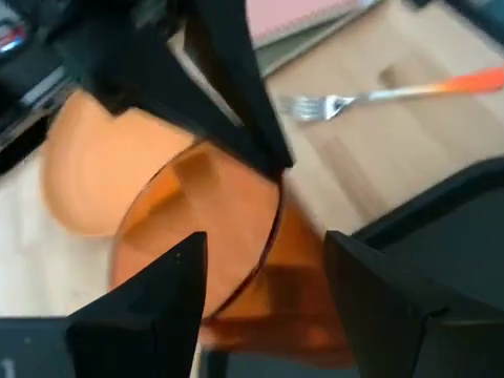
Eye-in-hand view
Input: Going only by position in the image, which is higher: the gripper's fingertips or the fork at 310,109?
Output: The fork at 310,109.
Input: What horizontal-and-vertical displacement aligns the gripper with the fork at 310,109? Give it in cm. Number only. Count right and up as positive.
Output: +6.7, +1.4
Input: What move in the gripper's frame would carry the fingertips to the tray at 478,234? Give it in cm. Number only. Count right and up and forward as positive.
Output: +17.9, -6.6, +14.1
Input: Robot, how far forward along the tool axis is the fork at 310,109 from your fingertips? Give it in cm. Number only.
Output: 27.3
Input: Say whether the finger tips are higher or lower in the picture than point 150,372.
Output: Higher.
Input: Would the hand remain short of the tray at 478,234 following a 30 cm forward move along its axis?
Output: Nope.
